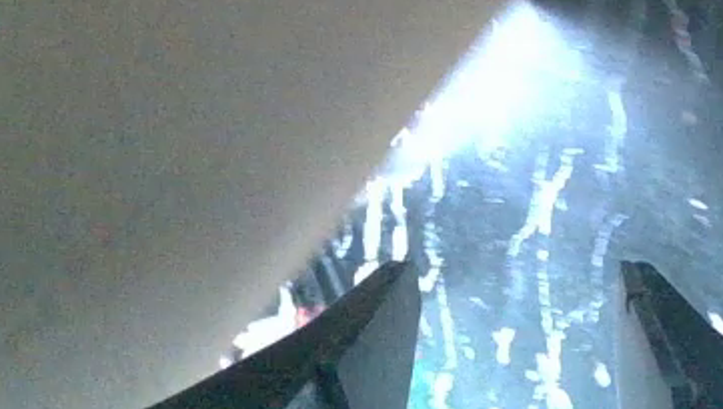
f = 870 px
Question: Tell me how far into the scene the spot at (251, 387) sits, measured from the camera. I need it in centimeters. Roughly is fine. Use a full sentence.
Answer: The depth of the spot at (251, 387) is 9 centimeters.

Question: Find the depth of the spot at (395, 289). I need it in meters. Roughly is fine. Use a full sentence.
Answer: The z-distance from the camera to the spot at (395, 289) is 0.13 meters.

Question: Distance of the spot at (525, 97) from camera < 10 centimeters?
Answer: no

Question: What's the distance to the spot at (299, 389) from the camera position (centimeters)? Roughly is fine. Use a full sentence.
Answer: The spot at (299, 389) lies at roughly 9 centimeters from the camera.

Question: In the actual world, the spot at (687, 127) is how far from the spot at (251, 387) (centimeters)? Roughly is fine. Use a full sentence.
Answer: Measured in 3D, the distance from the spot at (687, 127) to the spot at (251, 387) is 11 centimeters.

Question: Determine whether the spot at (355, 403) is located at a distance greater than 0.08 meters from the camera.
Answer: yes

